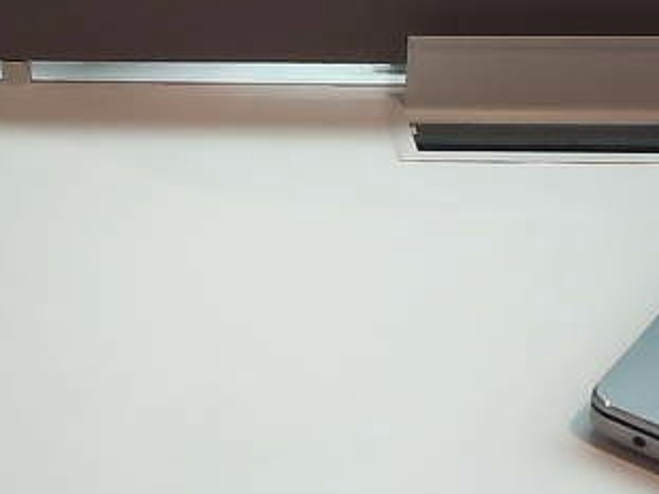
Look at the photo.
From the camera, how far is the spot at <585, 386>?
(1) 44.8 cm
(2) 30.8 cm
1
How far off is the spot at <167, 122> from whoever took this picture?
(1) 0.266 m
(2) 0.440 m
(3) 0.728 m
3
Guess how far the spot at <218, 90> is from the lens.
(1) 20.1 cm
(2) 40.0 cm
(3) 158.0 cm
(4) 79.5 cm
4
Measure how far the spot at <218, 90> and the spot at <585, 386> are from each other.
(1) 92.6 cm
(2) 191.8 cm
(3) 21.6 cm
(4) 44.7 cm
4
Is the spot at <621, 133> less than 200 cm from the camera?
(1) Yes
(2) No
1
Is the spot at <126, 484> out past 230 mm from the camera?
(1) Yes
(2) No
1
